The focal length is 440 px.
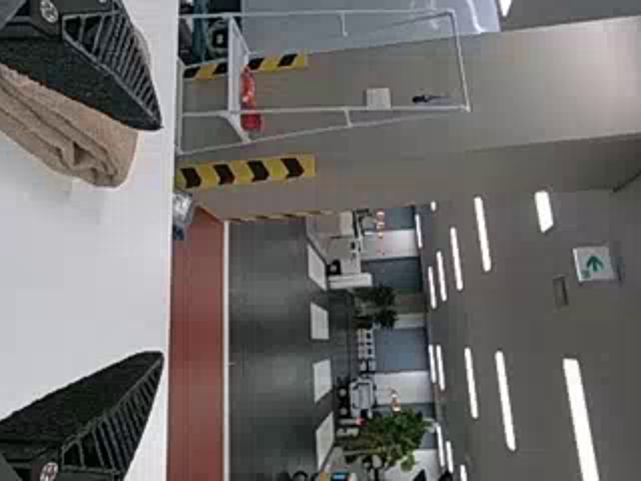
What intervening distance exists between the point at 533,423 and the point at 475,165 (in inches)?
152.27

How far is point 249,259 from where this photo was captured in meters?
3.869

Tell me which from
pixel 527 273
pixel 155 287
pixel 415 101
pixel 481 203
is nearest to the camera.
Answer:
pixel 155 287

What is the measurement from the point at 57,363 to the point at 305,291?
603.8 centimetres

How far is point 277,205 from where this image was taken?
283.0 centimetres

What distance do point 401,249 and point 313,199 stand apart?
11933mm

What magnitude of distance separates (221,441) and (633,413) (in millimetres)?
2754

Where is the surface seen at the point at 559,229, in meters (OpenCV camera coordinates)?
(2.100, -0.097, 3.726)

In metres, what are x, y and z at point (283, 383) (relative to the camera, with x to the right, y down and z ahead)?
(-0.394, 1.539, 4.688)

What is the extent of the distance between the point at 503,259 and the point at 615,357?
2673 millimetres

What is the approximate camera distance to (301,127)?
91.60 inches

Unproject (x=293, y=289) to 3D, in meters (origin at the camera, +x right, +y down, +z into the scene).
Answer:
(-0.345, 0.635, 5.663)

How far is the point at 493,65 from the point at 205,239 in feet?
6.698

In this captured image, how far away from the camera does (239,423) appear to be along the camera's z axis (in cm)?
329.6

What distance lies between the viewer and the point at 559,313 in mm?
3869

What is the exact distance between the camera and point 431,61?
2324 millimetres

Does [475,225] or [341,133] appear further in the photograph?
[475,225]

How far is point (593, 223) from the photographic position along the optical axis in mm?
3123

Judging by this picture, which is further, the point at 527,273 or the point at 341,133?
the point at 527,273

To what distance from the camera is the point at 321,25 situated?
2.383 metres

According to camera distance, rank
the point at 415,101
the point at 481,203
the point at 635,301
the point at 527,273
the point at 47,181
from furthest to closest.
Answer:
1. the point at 481,203
2. the point at 527,273
3. the point at 635,301
4. the point at 415,101
5. the point at 47,181

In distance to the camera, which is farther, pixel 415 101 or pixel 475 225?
pixel 475 225

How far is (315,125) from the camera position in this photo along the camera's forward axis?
2.321 m
